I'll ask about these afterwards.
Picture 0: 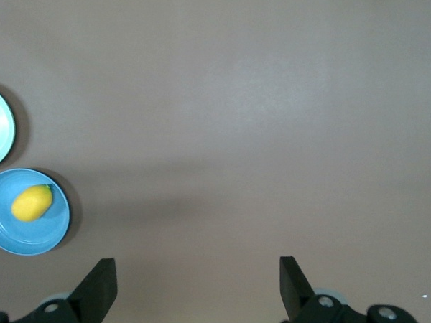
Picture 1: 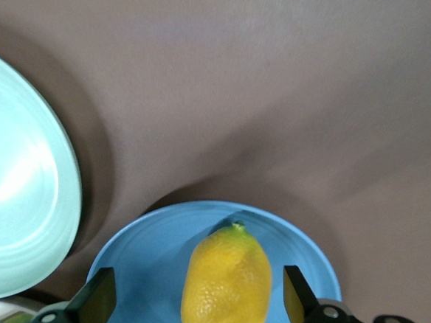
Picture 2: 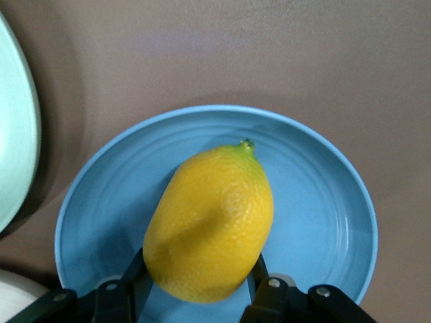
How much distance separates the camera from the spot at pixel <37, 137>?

13.9 centimetres

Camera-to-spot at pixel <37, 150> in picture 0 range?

61.7 centimetres

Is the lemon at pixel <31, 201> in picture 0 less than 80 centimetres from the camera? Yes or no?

yes

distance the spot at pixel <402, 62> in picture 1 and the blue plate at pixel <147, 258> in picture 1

23.2 centimetres

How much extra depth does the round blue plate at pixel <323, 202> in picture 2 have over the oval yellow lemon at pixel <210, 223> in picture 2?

5.1 centimetres

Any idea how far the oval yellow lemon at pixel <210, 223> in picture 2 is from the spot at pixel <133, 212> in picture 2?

7.9 centimetres

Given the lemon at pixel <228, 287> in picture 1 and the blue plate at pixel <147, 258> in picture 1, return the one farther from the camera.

the blue plate

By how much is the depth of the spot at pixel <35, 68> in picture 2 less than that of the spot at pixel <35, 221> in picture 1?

6.8 centimetres

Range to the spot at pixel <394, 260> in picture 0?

64.7 centimetres

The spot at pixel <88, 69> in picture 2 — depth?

15.1 centimetres

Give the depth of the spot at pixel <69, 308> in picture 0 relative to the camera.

10.4 centimetres

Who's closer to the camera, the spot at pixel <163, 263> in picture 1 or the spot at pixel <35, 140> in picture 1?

the spot at pixel <35, 140> in picture 1

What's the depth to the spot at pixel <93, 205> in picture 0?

63.5 centimetres

